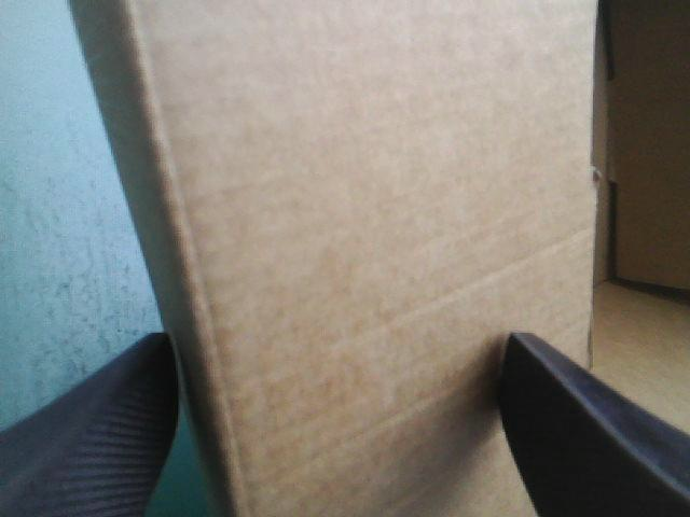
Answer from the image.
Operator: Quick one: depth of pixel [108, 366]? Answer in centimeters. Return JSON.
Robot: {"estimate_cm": 9.8}
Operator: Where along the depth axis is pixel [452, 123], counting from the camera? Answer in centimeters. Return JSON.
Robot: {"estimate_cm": 10.5}
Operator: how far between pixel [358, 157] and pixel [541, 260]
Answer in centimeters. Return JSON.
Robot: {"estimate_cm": 6.1}
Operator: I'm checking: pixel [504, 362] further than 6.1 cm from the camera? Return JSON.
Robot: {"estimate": true}
